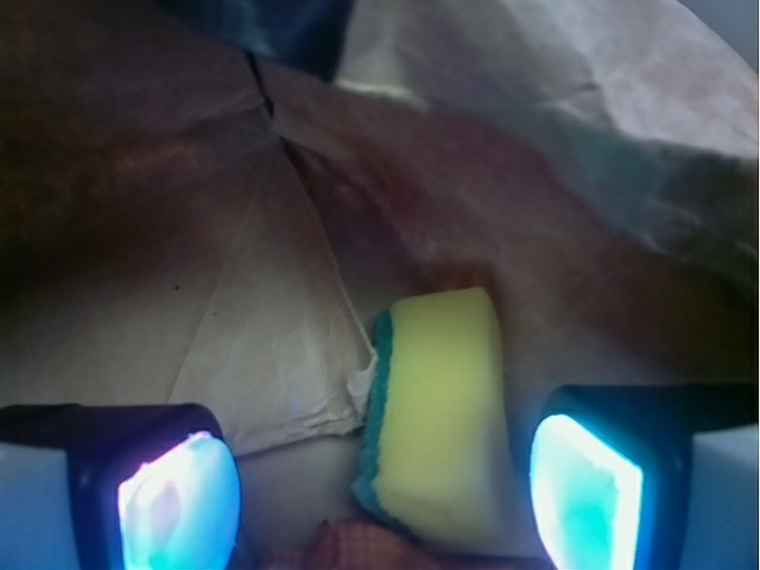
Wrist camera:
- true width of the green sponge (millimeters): 31
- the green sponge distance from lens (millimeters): 85
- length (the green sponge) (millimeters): 58
